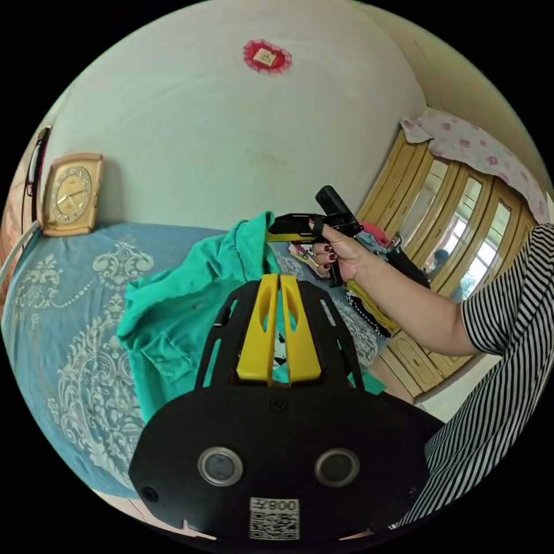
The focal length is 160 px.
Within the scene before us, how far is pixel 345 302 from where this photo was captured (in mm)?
1241

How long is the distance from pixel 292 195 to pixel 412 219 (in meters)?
1.67

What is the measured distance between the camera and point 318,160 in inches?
53.26

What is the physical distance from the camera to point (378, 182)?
1890 millimetres

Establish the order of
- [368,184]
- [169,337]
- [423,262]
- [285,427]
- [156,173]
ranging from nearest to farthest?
[285,427], [169,337], [156,173], [423,262], [368,184]

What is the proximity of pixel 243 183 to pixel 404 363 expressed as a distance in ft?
10.04

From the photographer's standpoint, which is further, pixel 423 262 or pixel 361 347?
pixel 423 262

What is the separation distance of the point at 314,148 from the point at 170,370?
190.8 centimetres

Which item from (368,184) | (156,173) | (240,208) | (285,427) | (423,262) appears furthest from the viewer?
(368,184)

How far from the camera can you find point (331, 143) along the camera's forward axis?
1263 mm

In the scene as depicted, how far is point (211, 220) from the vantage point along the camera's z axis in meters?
1.26

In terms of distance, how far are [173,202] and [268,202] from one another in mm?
838

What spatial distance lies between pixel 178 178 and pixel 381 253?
2048 millimetres

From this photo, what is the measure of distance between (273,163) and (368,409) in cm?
157.1

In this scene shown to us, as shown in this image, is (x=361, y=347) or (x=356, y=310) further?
(x=356, y=310)

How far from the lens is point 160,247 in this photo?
829mm

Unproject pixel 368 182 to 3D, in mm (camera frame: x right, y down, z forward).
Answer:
(1322, -1492, 1930)

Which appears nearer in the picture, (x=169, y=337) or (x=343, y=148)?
(x=169, y=337)

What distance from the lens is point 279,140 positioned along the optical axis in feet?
3.43

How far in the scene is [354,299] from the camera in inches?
48.14

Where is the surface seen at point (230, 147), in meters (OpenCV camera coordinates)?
(-0.364, -1.000, 0.925)

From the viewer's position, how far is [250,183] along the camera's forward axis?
121.6 cm

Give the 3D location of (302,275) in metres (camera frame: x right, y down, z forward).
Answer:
(0.185, -0.057, 1.294)
